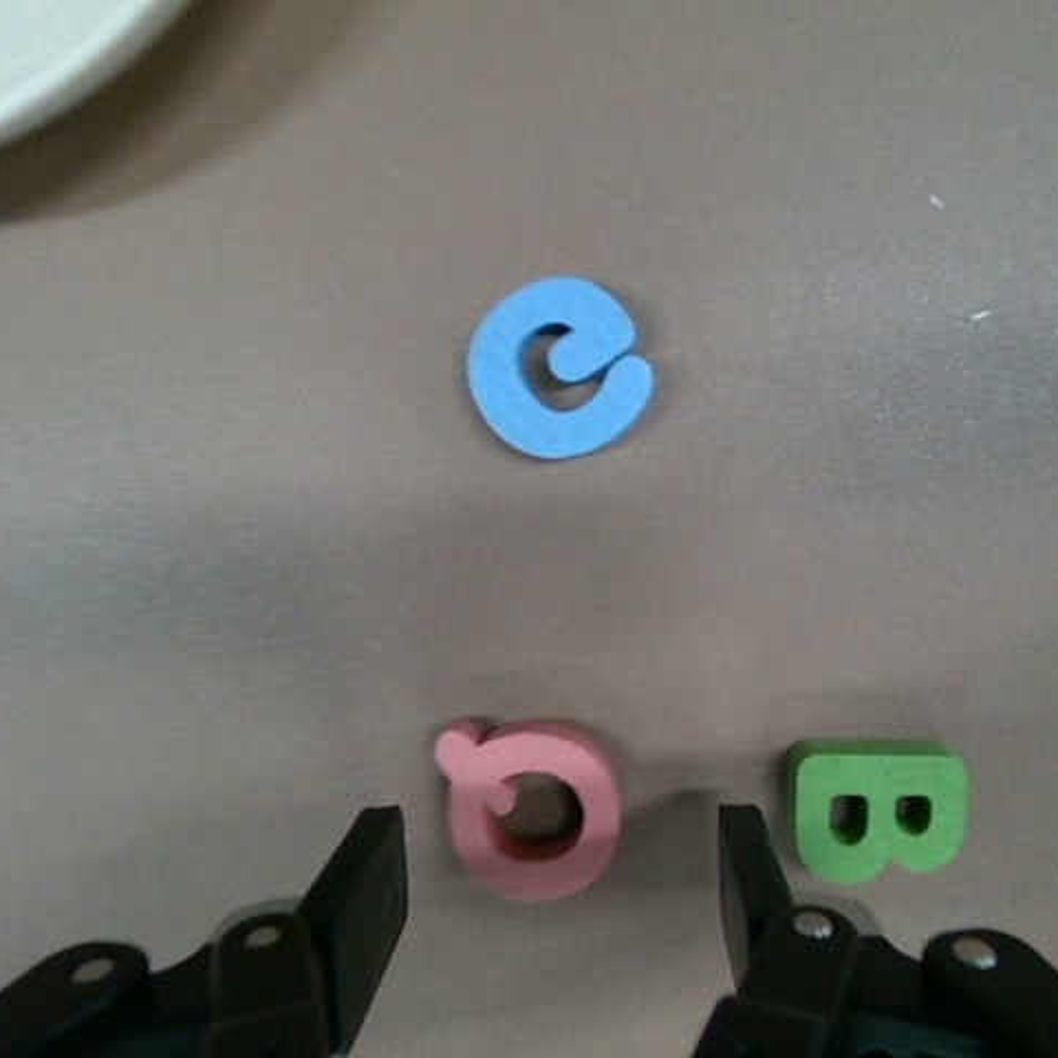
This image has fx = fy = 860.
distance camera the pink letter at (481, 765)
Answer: 0.159 metres
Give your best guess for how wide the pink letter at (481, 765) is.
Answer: 0.032 metres
